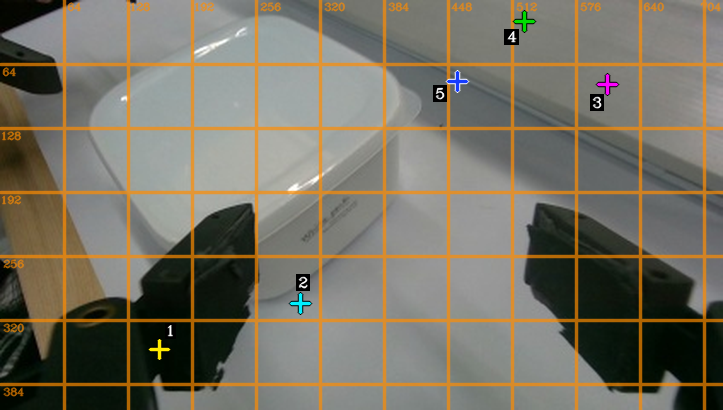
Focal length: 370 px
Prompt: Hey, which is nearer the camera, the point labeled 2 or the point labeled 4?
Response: The point labeled 2

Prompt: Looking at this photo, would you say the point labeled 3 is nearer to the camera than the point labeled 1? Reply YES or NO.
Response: NO

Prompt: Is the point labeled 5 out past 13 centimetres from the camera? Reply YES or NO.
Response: YES

